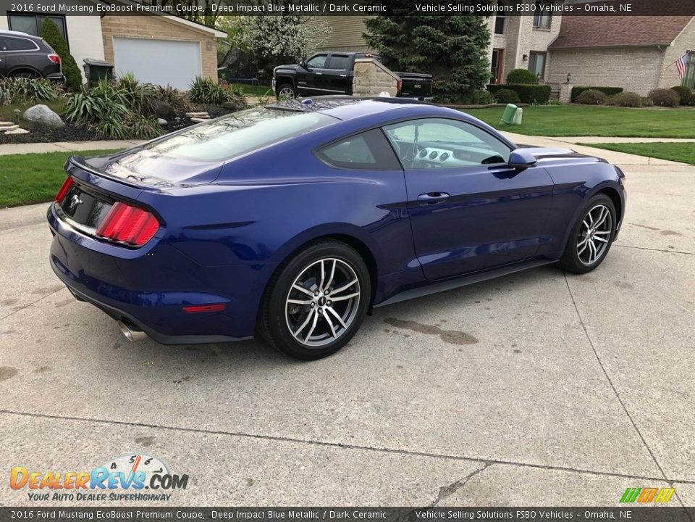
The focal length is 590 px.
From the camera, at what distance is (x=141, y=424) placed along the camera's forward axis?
288cm

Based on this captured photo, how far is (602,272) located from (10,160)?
8161mm

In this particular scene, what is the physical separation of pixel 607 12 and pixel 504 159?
37769 mm

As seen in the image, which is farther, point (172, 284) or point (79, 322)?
point (79, 322)

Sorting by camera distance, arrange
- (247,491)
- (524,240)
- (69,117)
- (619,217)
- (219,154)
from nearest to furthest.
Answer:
(247,491), (219,154), (524,240), (619,217), (69,117)

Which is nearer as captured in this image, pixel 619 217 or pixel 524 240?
pixel 524 240

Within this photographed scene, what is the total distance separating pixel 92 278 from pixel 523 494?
2.36 m

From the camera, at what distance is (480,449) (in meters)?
2.78

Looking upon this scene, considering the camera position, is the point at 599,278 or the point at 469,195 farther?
the point at 599,278

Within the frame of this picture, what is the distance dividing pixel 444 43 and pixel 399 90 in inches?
325

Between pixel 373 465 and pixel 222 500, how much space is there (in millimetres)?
669

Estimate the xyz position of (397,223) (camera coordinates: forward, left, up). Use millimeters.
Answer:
(3688, -314, 233)

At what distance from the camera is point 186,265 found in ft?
9.73

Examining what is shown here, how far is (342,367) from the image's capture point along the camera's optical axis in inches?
138

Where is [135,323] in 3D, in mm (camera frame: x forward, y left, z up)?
(3047, 1096, -323)

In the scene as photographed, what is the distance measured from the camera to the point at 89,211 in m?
3.26

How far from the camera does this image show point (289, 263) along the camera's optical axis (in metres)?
3.24

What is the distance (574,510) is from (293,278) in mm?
1755

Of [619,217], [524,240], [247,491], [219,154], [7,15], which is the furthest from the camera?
[7,15]

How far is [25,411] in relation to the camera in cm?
295

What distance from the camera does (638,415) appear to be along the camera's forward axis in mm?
3084

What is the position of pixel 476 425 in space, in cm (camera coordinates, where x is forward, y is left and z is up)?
(296, -65, -82)

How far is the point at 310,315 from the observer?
344cm
